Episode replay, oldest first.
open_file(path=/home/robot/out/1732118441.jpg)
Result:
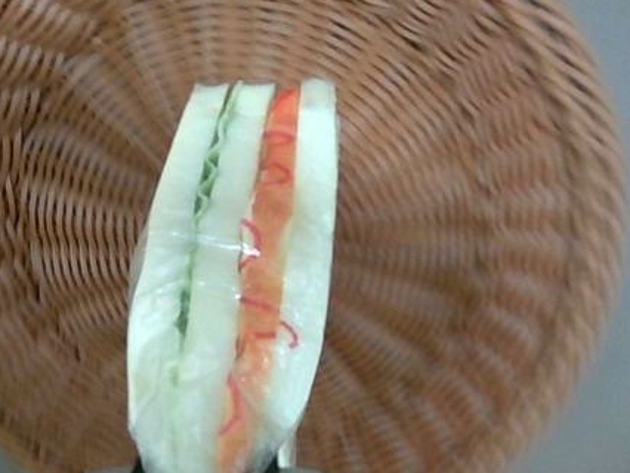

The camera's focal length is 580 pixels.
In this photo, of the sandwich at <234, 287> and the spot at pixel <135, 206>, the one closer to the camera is the sandwich at <234, 287>.
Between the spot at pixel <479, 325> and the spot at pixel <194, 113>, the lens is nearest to the spot at pixel <194, 113>.
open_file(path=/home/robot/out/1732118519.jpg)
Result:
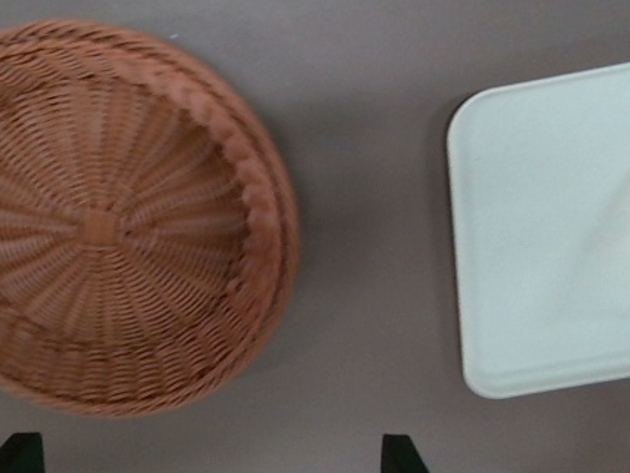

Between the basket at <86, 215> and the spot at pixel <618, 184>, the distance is forty-one centimetres.
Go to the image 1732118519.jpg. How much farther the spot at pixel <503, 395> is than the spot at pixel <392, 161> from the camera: seven centimetres.
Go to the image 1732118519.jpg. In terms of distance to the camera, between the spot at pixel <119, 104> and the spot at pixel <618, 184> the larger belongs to the spot at pixel <618, 184>.
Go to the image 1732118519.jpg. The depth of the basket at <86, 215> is forty-two centimetres.
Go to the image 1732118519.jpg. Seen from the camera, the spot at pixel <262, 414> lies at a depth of fifty-one centimetres.
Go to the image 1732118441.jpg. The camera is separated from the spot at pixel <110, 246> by twenty-six centimetres.
